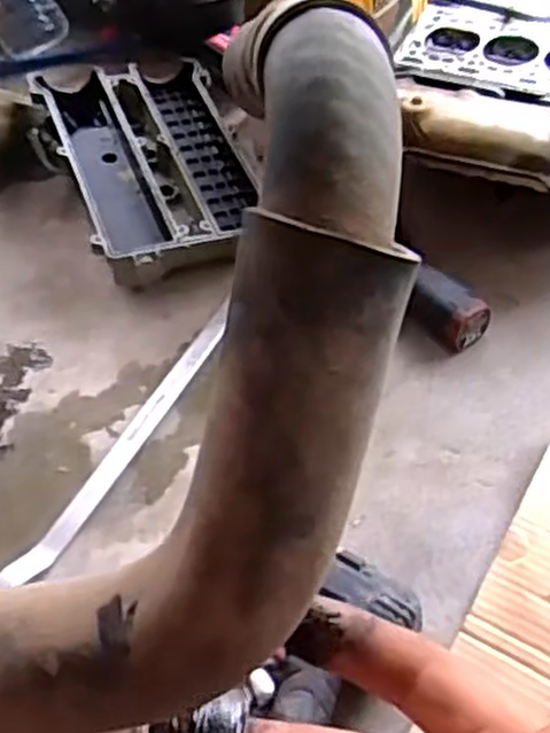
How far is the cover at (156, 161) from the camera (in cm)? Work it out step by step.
Opposite edges: (117, 68), (196, 265)
Physical size ≈ 26.4 cm
Apparent size = √((196 - 117)² + (265 - 68)²) = 212 px
Focal length ≈ 850 px
Distance from the camera = focal length × physical size / apparent size = 850 × 26.4 / 212 = 105.8 cm
